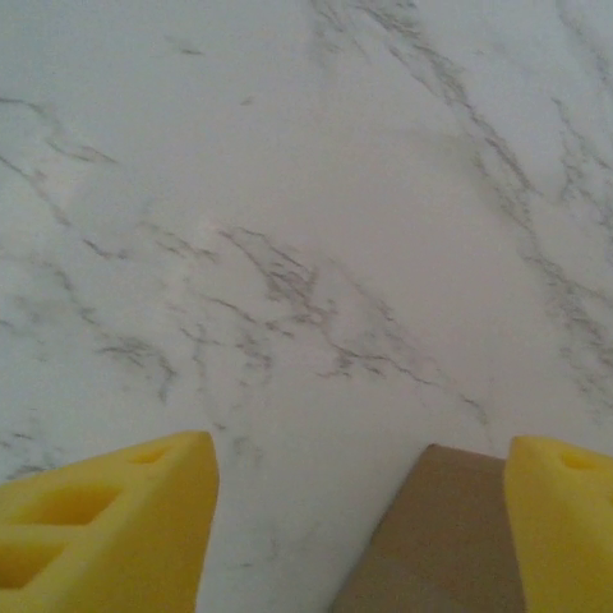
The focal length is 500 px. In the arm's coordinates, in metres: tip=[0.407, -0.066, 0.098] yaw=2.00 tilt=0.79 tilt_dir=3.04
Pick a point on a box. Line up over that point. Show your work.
Box: at (439, 554)
Where the gripper would land: (248, 422)
Offset right in the picture ≈ 0.051 m
Offset up in the picture ≈ -0.039 m
Picture right, in the arm's axes = (cos(yaw), sin(yaw)) = (cos(2.00), sin(2.00)) = (-0.416, 0.909)
Picture up, in the arm's axes = (-sin(yaw), cos(yaw)) = (-0.909, -0.416)
Move = offset right × picture right + offset up × picture up = 0.051 × (-0.416, 0.909) + (-0.039) × (-0.909, -0.416) = (0.014, 0.063) m
New position = tip + move = (0.407, -0.066) + (0.014, 0.063) = (0.421, -0.003) m
Length of the move = √(0.014² + 0.063²) = 0.065 m
Lined up before the move (within 0.02 m)? 0.065 ≥ 0.02, so no
